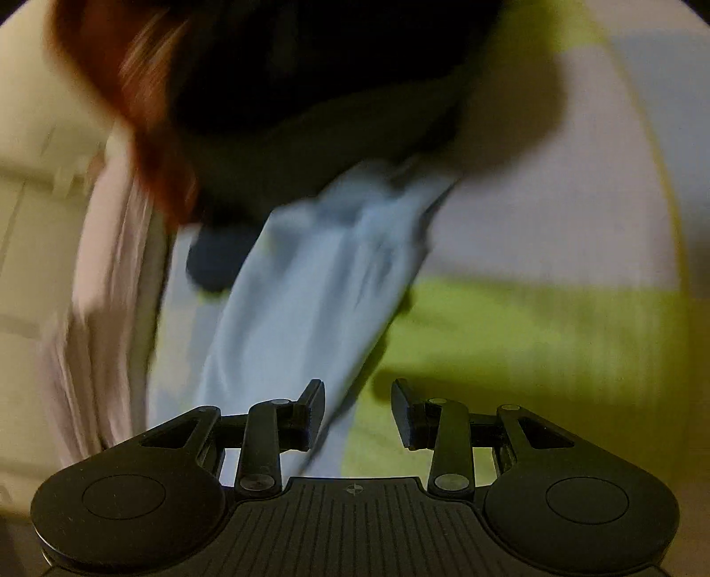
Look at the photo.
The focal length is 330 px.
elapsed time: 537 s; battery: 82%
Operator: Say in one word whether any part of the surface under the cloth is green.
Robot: Yes
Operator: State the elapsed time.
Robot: 537 seconds
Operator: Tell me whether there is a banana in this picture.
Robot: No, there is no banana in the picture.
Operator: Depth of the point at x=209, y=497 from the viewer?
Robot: It's roughly 5.0 cm from the lens.
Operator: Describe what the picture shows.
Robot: A black two-fingered gripper is held over a light blue cloth lying on a green, grey and blue patterned surface, with blurry dark and reddish-brown items near the top.
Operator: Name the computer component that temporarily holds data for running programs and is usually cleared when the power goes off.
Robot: RAM
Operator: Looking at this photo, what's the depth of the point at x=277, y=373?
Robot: Its depth is about 23.5 cm.
